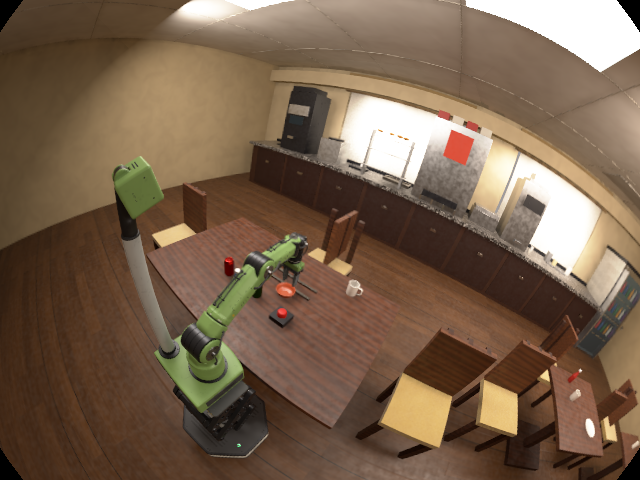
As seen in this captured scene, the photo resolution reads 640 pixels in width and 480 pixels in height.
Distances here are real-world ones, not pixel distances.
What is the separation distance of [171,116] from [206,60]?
134.9 cm

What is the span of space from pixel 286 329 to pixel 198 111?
4.676m

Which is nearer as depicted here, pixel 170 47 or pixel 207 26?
pixel 207 26

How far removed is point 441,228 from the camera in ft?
10.884

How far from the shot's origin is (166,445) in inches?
32.38

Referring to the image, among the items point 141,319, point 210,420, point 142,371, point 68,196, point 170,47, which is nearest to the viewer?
point 210,420

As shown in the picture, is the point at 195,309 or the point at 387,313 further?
the point at 387,313

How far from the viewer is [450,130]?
2.801 meters

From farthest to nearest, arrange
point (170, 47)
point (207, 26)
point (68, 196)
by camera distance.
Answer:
point (170, 47), point (68, 196), point (207, 26)

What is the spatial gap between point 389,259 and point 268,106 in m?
4.868

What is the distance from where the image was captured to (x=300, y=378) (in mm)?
931

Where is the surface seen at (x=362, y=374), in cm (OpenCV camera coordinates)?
(21.4, 67.6, 100.8)

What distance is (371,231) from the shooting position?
4.013m

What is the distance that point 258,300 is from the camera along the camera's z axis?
4.254 ft

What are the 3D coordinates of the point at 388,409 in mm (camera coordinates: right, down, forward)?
(412, 1019, 1079)

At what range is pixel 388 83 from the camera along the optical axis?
3.521 metres

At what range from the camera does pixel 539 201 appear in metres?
2.307

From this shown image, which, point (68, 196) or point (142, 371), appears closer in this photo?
point (142, 371)

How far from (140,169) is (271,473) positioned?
1715 mm

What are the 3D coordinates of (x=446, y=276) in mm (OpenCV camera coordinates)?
(2156, 622, 3483)

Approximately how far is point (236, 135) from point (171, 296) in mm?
4347

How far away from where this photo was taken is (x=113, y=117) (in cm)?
233.8

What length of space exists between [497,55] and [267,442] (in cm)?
368.3
